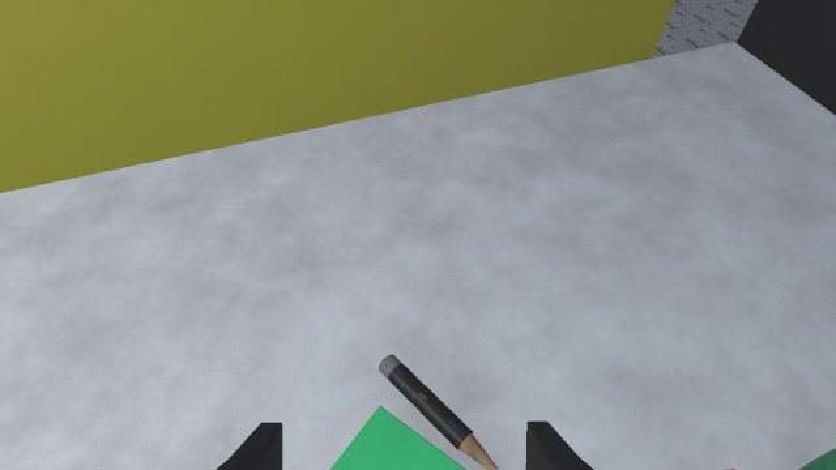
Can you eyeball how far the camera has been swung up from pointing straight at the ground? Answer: 39°
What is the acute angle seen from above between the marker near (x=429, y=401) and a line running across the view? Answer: 45°
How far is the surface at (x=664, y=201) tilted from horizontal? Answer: 0°
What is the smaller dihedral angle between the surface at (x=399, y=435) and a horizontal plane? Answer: 0°
